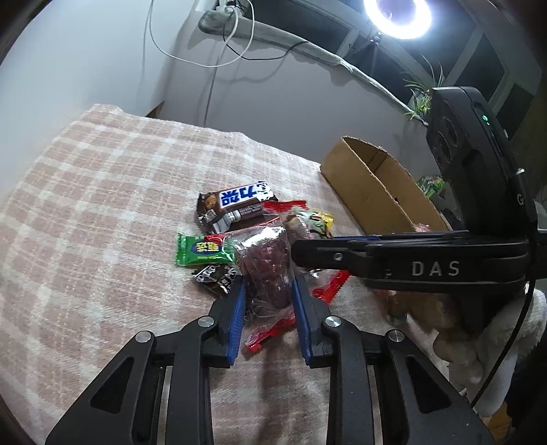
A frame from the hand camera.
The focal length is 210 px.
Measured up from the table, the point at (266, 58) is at 4 inches.
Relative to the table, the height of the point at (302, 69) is 4 inches.
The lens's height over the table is 5 inches.
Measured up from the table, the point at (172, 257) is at 0 inches.
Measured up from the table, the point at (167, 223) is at 0 inches.
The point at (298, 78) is 3 inches above the table.
